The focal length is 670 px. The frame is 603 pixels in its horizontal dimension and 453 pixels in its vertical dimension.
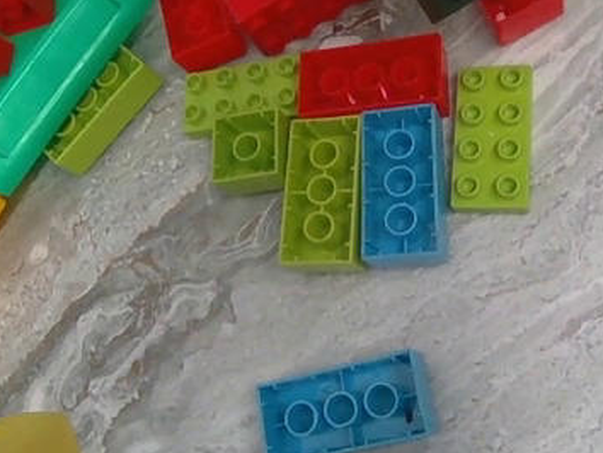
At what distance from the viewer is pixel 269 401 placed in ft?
0.870

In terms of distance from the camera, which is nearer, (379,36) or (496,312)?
(496,312)

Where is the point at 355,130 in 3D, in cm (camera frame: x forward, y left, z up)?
(28.5, -2.3, 4.1)

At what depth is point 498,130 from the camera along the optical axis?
0.270m

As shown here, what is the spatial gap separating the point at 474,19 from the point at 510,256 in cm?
11.2

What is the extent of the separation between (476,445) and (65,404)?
0.617ft

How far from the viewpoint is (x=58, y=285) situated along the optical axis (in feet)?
1.132

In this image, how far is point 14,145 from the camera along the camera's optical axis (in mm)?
329

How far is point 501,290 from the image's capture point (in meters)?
0.262

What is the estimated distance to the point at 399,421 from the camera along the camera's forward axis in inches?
9.81

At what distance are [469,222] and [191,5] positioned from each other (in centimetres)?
17.3

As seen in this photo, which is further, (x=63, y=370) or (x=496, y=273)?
(x=63, y=370)

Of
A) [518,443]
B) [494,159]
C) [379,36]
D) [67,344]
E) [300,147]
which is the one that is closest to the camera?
[518,443]

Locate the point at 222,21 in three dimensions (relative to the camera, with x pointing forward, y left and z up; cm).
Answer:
(32.4, 3.7, 9.8)

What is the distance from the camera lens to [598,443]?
0.234 metres

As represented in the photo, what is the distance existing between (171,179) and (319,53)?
9.7 centimetres

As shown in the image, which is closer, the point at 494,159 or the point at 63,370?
the point at 494,159

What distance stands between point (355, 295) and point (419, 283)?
2.8 centimetres

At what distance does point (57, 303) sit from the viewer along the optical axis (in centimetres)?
34.2

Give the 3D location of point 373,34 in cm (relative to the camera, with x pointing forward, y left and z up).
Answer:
(31.5, -3.5, 9.2)

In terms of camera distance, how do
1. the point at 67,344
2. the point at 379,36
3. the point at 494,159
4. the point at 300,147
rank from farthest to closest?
the point at 67,344 → the point at 379,36 → the point at 300,147 → the point at 494,159

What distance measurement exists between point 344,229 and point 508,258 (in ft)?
0.222

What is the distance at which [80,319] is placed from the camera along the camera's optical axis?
335 mm
